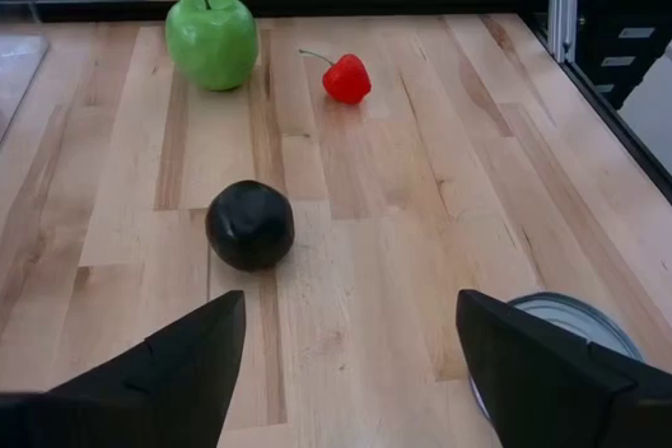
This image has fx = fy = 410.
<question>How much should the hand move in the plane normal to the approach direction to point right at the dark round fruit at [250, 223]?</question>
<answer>left by 0.050 m, down by 0.023 m</answer>
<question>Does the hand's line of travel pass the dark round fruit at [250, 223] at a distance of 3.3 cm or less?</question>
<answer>no</answer>
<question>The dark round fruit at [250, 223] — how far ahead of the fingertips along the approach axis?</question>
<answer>0.135 m</answer>
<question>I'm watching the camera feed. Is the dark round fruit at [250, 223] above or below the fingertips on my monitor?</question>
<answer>above</answer>
